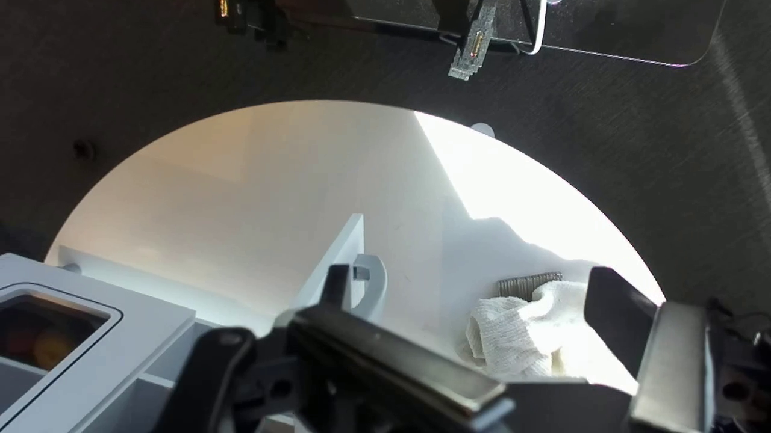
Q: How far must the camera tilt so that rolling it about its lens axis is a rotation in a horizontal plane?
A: 17°
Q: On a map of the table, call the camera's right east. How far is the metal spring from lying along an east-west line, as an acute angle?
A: 12°
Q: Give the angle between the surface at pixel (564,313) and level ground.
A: 33°
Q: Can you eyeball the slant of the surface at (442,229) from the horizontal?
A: 0°
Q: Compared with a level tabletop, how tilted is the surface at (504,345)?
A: 16°
